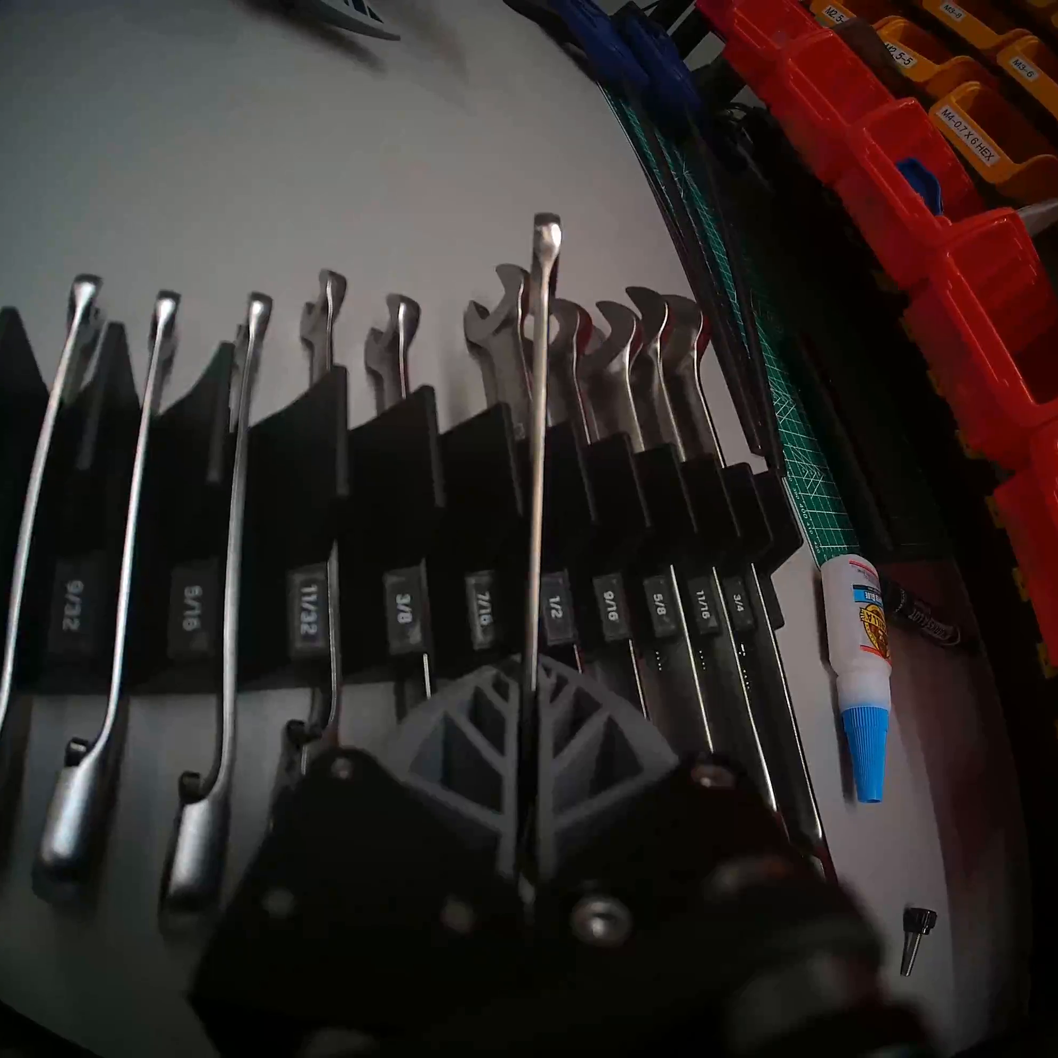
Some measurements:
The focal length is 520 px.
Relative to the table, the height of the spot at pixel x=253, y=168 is 0 centimeters.
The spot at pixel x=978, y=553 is 2 centimeters above the table.
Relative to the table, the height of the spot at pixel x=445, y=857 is 6 centimeters.
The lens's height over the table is 12 centimeters.
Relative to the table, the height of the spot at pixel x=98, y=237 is 0 centimeters.
